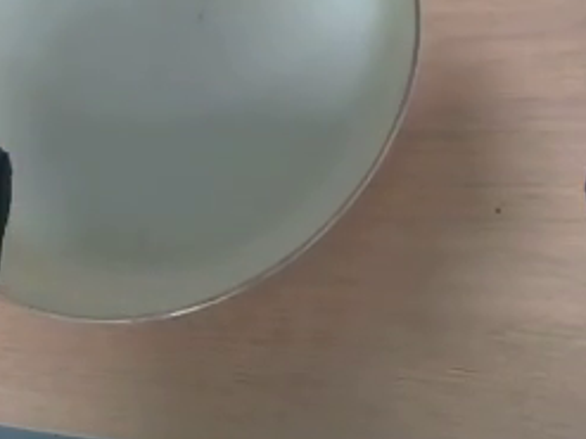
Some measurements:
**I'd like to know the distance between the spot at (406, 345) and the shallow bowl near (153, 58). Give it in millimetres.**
112

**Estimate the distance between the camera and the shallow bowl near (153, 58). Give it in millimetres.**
231

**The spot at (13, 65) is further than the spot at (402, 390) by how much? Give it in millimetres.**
31

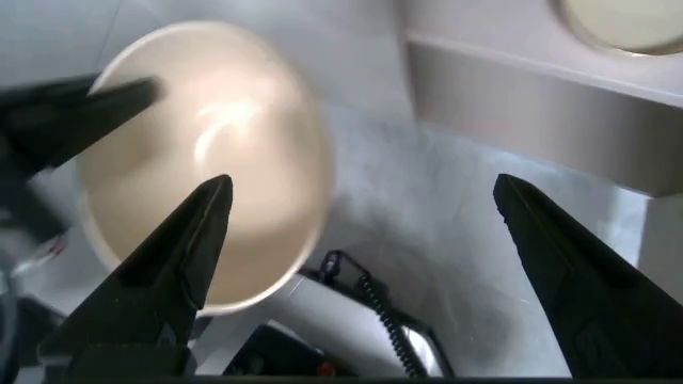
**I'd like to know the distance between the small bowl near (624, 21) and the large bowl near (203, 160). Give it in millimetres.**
381

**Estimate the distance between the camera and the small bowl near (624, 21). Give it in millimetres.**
311

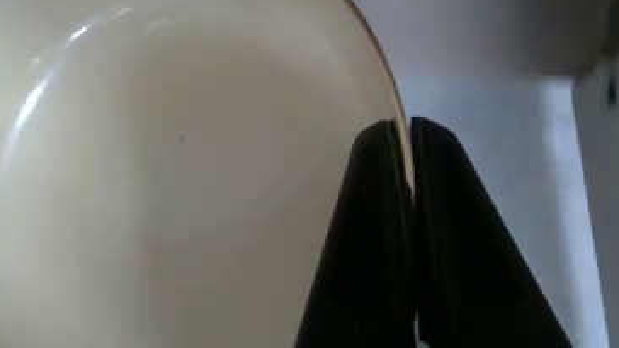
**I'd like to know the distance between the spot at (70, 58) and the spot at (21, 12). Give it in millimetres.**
17

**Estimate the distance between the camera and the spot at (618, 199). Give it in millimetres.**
484

